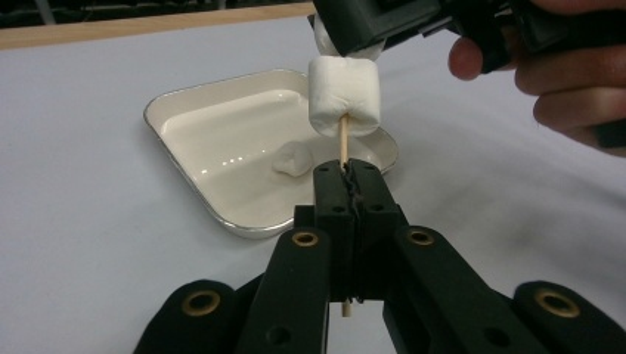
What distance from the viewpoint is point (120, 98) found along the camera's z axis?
0.872ft

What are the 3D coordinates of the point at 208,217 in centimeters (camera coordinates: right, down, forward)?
(-6.4, 2.5, 19.7)

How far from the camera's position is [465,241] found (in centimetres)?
21.6

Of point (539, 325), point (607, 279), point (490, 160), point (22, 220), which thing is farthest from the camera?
point (490, 160)

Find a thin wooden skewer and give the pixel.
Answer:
(343, 139)

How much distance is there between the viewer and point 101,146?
22.3 cm

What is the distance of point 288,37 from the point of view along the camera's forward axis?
0.404 meters

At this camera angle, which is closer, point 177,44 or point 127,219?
point 127,219

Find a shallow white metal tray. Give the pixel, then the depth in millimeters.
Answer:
(185, 111), 258 millimeters

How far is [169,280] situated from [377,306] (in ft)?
0.365

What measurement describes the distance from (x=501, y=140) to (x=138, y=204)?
320mm

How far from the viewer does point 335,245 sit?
7.7 centimetres

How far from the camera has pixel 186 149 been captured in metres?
0.232

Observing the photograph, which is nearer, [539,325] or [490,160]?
[539,325]

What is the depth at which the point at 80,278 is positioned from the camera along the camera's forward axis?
0.159 meters

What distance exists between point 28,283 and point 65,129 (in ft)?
0.404

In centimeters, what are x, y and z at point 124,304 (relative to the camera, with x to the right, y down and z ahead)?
(-9.1, 6.1, 15.3)

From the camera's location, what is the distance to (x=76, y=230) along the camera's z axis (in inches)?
6.93

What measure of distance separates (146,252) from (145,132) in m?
0.107
